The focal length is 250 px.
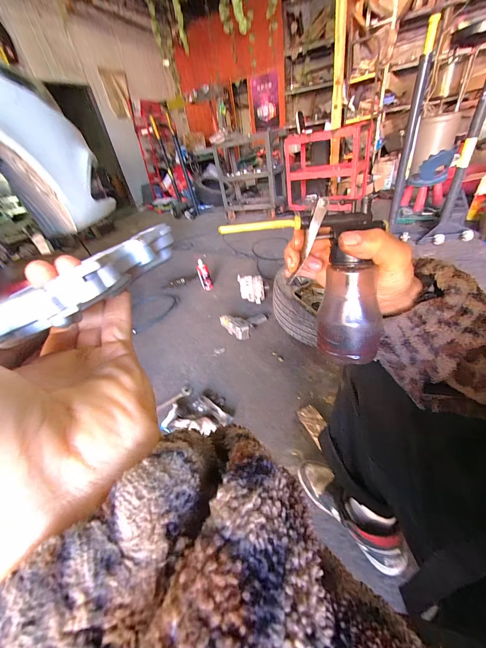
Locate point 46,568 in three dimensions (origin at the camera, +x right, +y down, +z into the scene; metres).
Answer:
(-0.043, 0.054, 0.055)

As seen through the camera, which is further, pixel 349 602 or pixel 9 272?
pixel 9 272

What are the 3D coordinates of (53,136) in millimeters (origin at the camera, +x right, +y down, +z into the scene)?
(-830, -818, 1080)

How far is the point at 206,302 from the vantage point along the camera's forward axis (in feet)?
5.18

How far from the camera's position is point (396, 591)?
20.75 inches

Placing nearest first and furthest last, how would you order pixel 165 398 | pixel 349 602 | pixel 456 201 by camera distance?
pixel 349 602, pixel 165 398, pixel 456 201

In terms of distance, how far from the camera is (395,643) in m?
0.08

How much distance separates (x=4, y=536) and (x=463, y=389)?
408 mm

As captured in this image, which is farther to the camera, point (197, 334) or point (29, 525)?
point (197, 334)

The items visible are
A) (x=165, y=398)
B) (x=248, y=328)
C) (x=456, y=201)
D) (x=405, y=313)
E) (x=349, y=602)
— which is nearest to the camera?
(x=349, y=602)

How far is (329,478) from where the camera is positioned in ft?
2.21

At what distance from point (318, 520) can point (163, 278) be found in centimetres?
177.1

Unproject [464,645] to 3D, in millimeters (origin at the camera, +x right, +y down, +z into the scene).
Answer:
(200, 290, 223)

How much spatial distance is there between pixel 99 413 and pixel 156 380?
1026 millimetres

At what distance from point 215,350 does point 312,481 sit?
2.130 ft

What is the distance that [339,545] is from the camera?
0.60m

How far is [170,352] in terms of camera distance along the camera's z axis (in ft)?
3.92

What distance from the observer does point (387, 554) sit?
517 millimetres

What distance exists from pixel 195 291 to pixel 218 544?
1.74m

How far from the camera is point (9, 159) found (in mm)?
954

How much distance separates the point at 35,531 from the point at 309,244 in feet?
0.80

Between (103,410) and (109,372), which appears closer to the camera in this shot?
(103,410)

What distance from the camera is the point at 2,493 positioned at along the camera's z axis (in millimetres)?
67
